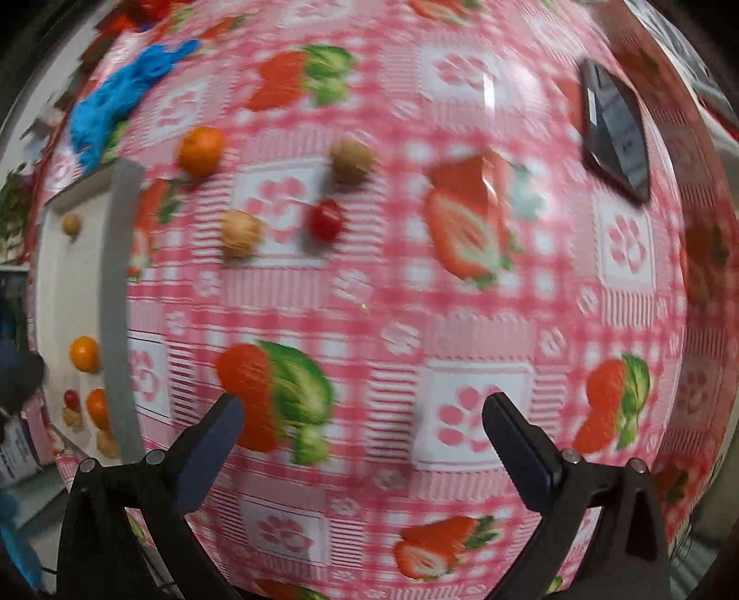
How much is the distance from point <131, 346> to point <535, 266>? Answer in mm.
Looks like 275 millimeters.
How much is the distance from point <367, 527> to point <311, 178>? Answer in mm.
Looks like 216 millimeters.
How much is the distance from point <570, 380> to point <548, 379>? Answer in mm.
Looks like 16 millimeters.
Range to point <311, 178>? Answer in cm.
It's roughly 14.3 centimeters from the lens.
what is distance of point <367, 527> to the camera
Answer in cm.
Its depth is about 14.9 centimeters.
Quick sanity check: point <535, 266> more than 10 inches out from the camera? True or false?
false
